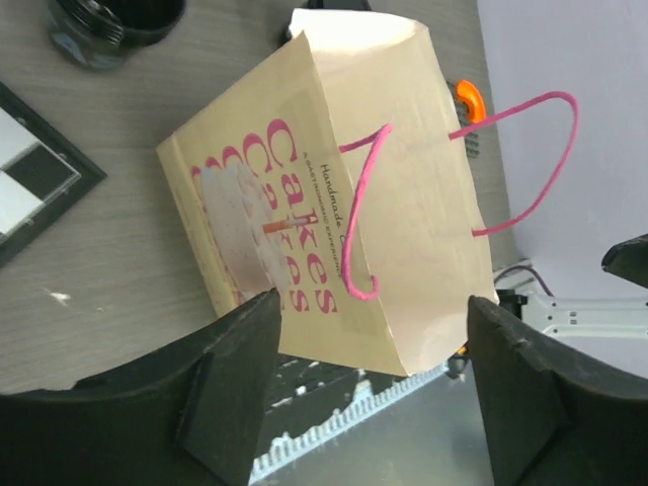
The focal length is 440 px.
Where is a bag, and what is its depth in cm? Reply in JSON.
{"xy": [252, 127], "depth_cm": 29.0}
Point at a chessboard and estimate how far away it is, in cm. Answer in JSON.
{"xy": [23, 174], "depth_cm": 33.8}
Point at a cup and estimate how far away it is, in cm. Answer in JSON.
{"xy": [100, 29], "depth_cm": 31.1}
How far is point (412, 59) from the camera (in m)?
0.315
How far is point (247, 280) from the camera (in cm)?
37.6
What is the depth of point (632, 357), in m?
0.815
